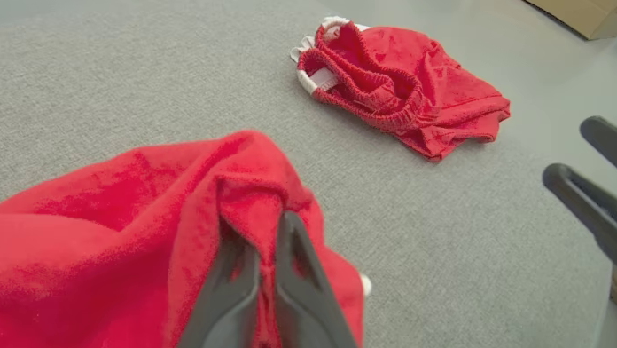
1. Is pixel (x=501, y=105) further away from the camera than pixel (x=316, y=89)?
yep
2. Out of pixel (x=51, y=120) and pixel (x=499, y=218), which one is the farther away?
pixel (x=499, y=218)
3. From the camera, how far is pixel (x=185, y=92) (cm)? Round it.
31 cm
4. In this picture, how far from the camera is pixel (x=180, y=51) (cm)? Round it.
35 cm
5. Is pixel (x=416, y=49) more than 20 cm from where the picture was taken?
yep
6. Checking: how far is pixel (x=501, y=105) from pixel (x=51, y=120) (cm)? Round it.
37 cm
